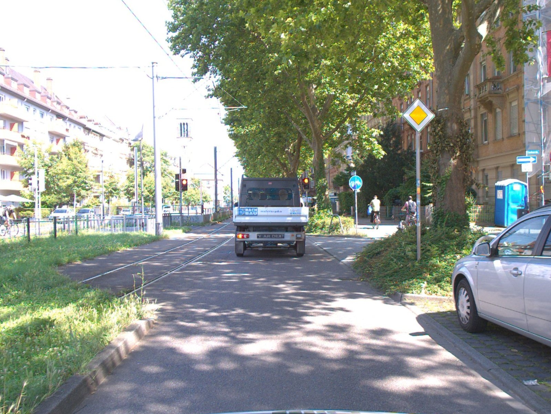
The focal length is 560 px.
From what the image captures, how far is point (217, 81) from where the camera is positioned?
3034cm

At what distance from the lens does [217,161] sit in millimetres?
56266

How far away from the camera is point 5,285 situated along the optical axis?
974 cm

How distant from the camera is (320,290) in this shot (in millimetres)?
9749

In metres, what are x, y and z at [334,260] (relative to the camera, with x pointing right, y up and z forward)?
(1.61, -1.39, 15.24)

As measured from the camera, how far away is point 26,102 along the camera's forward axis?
73901mm

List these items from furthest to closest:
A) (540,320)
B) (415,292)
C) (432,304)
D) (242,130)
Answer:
1. (242,130)
2. (415,292)
3. (432,304)
4. (540,320)

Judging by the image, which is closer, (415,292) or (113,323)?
(113,323)

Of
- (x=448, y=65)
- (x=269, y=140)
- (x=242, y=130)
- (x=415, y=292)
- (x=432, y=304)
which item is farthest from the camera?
(x=242, y=130)

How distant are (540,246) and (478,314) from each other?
56.1 inches

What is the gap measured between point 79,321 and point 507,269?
496 cm

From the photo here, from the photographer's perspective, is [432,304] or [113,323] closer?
[113,323]

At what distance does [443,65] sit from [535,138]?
18124 millimetres

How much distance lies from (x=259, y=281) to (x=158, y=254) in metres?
7.27

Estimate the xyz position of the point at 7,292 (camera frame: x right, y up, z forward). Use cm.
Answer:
(-444, -134, 931)

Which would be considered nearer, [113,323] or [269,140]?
[113,323]

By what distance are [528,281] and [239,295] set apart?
202 inches

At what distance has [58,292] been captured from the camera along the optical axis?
370 inches

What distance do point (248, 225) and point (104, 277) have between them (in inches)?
171

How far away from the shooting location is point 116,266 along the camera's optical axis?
14.0 metres

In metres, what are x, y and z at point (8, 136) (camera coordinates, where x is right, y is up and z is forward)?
(-31.93, 7.97, 66.99)

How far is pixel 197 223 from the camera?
40.8 metres

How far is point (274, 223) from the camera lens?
1504 cm
